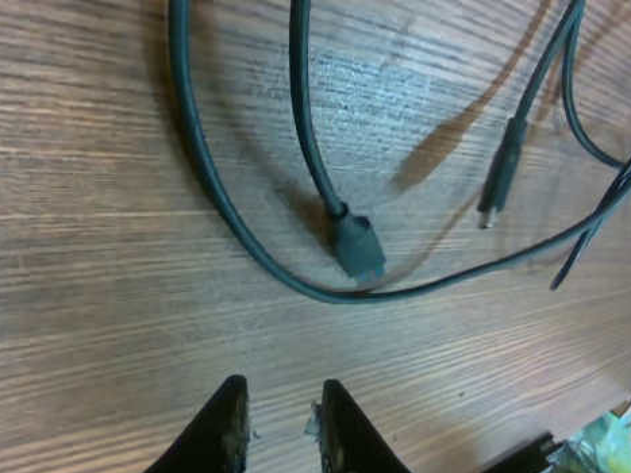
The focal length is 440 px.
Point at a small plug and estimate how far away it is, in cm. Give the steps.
Position in the image: (503, 168)
Edge pixels: (483, 227), (520, 120)
Span in pixels = √((520 − 483)² + (227 − 120)²) = 113 px
True span ≈ 4.9 cm
Distance from the camera = focal length × true span / span in pixels = 440 × 4.9 / 113 = 19.1 cm
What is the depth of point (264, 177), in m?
0.122
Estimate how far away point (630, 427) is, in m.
2.055
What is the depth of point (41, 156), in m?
0.090
